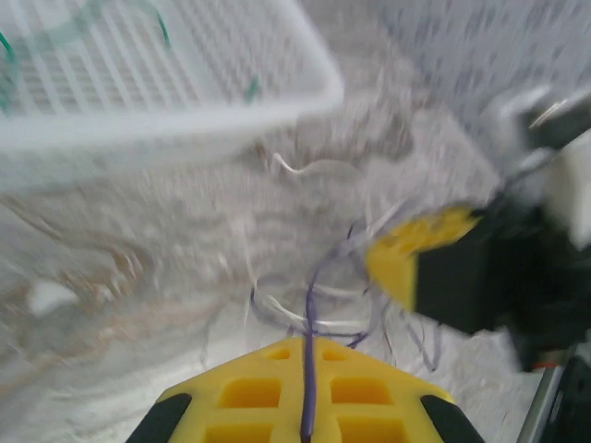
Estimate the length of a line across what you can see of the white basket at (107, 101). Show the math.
Real size ≈ 21.5 cm
Edges: (11, 95), (342, 95)
Size in the image = 342 − 11 = 331 px
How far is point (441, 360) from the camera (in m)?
0.320
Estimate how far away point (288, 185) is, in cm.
32.7
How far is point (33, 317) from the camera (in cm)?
19.0
